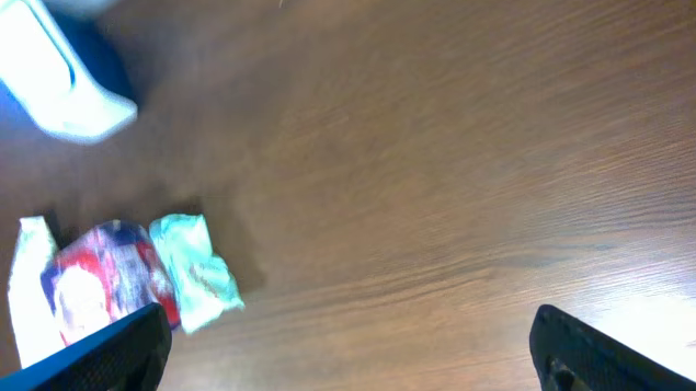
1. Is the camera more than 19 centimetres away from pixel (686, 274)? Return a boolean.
True
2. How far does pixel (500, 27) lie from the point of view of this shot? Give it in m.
Roughly 0.307 metres.
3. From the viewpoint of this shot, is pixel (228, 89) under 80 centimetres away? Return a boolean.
True
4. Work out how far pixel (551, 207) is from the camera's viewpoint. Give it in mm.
Around 302 millimetres.
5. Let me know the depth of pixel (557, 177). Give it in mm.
Roughly 300 millimetres from the viewpoint.
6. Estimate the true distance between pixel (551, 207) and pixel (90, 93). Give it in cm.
Around 45.3 centimetres, point to point.
